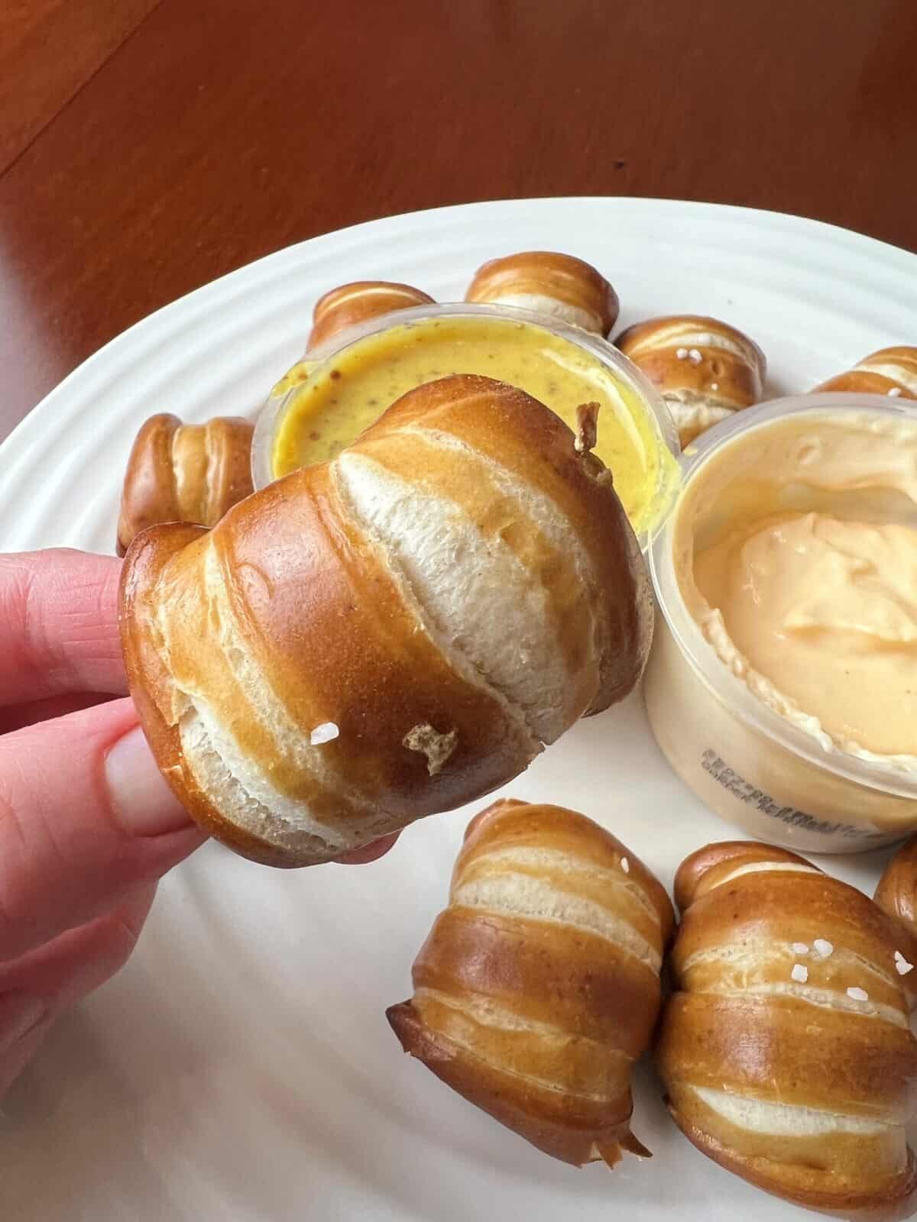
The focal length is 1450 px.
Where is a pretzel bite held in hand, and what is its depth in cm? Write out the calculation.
Location: (385, 625)
Edges: (158, 757), (613, 493)
Apparent span = sqrt((613 - 158)**2 + (757 - 493)**2) = 526 px
True span ~ 4.6 cm
Distance = focal length * true span / apparent span = 1450 * 4.6 / 526 = 12.7 cm
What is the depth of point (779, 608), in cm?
21.4
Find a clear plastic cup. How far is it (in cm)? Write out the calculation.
Location: (505, 313)
Edges: (289, 372), (670, 419)
Apparent span = sqrt((670 - 289)**2 + (419 - 372)**2) = 384 px
True span ~ 6.1 cm
Distance = focal length * true span / apparent span = 1450 * 6.1 / 384 = 23.0 cm
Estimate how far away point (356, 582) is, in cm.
12.4
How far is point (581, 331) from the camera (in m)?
0.237
